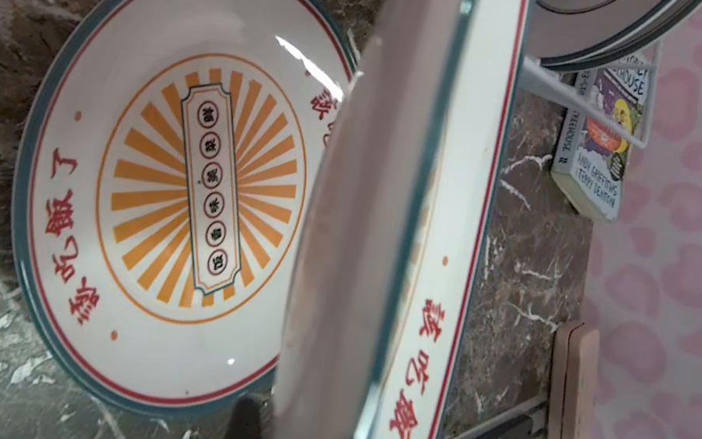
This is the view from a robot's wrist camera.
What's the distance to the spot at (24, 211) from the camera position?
~17.0 centimetres
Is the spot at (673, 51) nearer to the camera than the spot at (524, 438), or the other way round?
the spot at (524, 438)
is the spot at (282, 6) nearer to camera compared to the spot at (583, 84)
yes
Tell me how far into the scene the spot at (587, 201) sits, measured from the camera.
~64.7 centimetres
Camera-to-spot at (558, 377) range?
~69.4 centimetres
